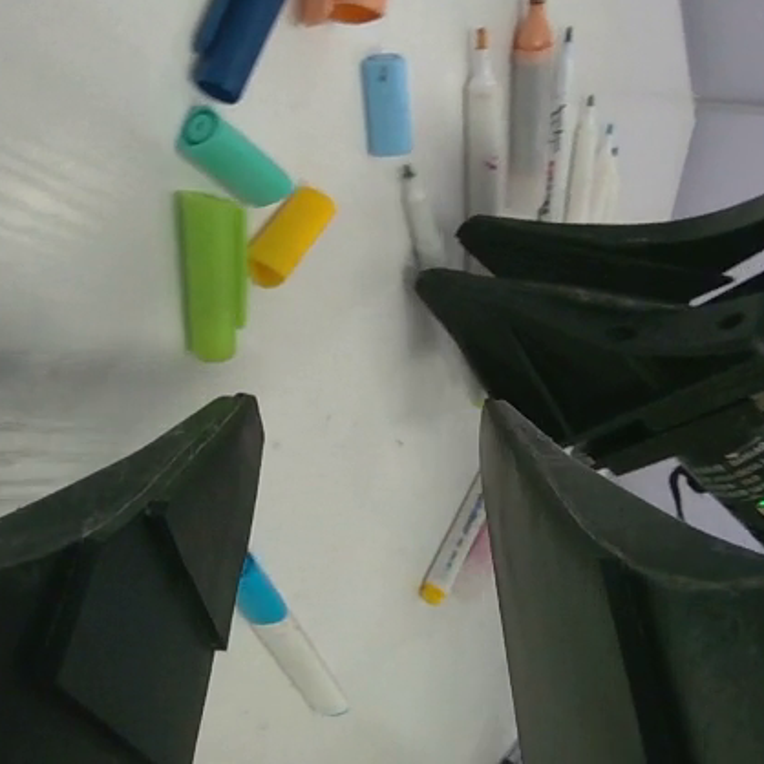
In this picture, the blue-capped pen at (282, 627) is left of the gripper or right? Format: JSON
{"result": "left"}
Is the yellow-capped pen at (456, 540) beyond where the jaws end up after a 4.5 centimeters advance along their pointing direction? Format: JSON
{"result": true}
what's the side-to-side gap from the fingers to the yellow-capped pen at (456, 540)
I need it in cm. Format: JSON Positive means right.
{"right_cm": 3.9}
